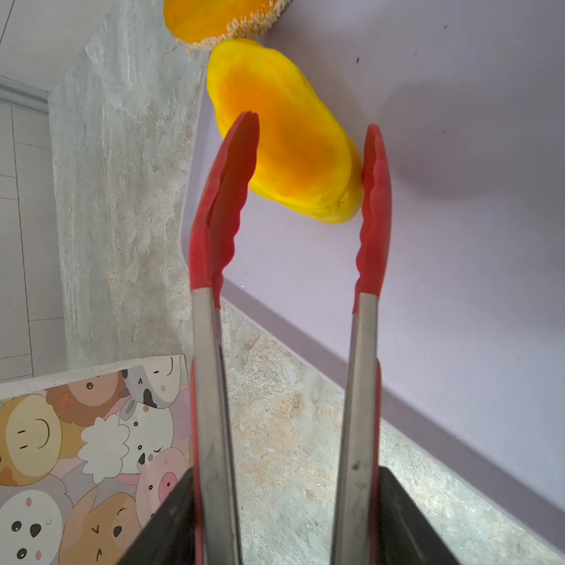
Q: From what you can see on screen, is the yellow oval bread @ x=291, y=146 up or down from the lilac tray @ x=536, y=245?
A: up
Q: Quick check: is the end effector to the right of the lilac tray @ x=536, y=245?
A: no
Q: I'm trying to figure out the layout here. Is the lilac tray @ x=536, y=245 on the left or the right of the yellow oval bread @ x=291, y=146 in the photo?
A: right
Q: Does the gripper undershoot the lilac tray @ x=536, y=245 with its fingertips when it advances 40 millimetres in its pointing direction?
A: yes
